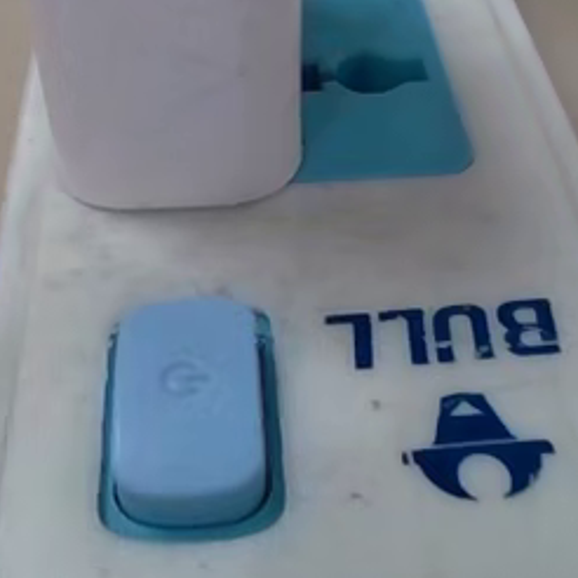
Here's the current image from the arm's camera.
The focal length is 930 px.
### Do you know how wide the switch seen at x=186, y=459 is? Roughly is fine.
roughly 1 cm

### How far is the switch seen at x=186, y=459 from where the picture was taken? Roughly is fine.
roughly 6 cm

